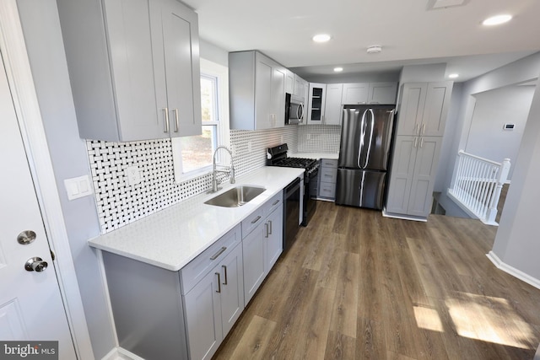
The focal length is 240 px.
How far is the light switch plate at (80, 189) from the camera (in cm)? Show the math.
Endpoints: (65, 190), (91, 184)
True size ≈ 14.1 cm
Size in the image = √((91 - 65)² + (190 - 184)²) = 27 px
Distance from the camera = focal length · true size / size in the image = 240 · 14.1 / 27 = 125.3 cm
